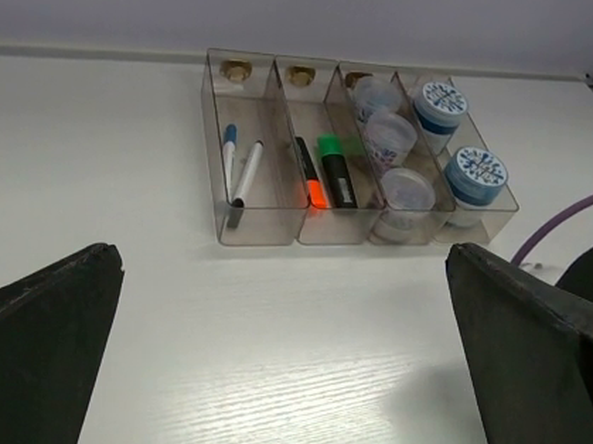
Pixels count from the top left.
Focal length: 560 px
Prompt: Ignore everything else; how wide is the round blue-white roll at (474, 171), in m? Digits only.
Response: 0.059

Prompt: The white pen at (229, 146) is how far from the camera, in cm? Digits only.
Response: 61.3

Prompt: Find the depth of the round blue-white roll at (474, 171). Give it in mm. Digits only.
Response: 587

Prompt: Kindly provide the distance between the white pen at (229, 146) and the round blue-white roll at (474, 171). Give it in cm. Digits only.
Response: 26.6

